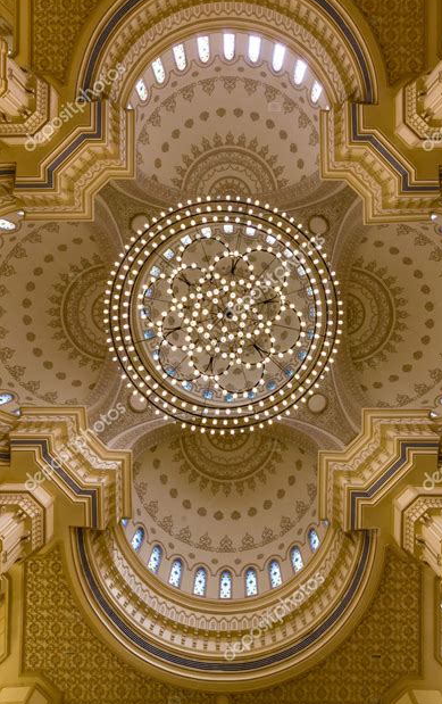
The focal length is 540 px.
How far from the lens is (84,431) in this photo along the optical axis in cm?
1220

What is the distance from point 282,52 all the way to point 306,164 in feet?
9.18

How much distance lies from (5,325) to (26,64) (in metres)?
6.39

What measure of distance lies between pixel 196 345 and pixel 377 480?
4655mm

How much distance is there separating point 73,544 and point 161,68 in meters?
10.9

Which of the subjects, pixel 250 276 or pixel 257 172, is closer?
pixel 250 276

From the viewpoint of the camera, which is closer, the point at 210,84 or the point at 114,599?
the point at 114,599

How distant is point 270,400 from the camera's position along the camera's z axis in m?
12.0

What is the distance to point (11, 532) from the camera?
954cm

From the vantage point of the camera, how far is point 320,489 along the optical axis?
12.4 m

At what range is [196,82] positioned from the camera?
14.0 metres

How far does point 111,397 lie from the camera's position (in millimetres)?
14578

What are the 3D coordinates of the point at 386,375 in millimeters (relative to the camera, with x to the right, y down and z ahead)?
(4514, 648, 14711)

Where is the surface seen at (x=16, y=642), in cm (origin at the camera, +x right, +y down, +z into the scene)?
(-427, 606, 1154)

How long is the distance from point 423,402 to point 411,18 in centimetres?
858

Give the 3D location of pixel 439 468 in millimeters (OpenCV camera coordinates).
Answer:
(4427, 2350, 10975)

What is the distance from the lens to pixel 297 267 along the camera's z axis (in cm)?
1240

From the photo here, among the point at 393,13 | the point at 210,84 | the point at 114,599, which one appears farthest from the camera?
the point at 210,84

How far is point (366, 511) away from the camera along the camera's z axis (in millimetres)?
11211

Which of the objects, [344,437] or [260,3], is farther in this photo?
[344,437]

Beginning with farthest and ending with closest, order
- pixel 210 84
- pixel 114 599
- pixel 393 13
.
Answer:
pixel 210 84, pixel 114 599, pixel 393 13

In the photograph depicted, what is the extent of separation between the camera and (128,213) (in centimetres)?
1454

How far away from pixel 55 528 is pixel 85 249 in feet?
23.5
